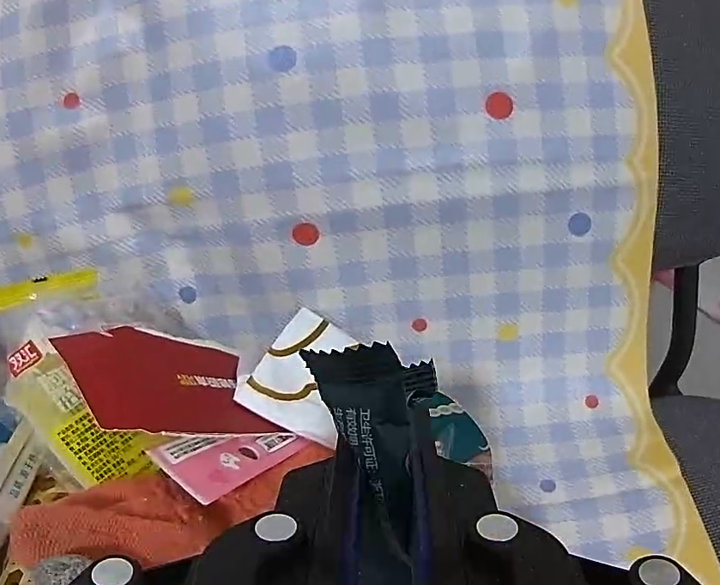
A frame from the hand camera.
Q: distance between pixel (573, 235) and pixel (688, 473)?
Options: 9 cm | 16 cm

16 cm

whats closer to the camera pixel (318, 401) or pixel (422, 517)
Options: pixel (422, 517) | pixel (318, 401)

pixel (422, 517)

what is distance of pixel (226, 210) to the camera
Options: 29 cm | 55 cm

29 cm

